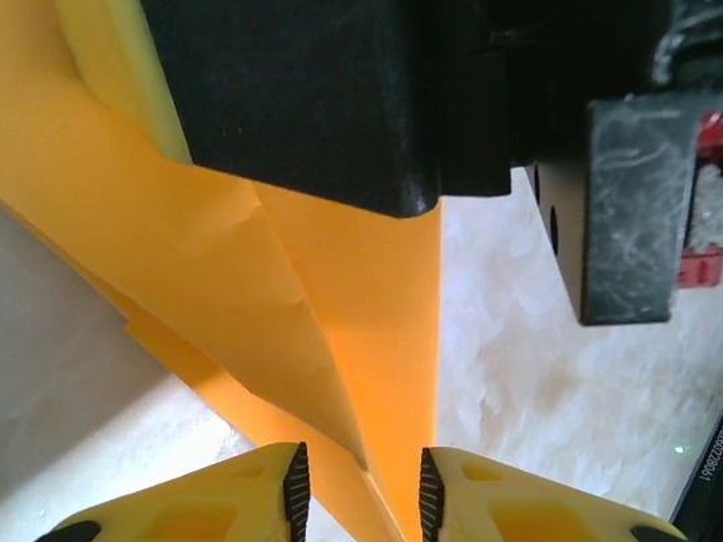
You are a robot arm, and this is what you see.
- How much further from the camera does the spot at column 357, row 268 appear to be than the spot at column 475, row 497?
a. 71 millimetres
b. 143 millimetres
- a. 71 millimetres
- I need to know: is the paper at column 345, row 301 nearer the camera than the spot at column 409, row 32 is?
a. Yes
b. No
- b. No
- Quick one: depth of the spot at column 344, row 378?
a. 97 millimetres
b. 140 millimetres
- b. 140 millimetres
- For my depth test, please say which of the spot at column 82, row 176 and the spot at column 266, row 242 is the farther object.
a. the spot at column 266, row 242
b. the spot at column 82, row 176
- a. the spot at column 266, row 242
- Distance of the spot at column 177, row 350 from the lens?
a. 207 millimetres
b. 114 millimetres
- b. 114 millimetres
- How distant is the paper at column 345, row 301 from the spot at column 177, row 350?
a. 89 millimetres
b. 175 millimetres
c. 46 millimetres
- c. 46 millimetres
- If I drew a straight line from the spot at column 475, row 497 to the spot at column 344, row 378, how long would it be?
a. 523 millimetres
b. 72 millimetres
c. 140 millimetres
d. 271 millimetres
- b. 72 millimetres
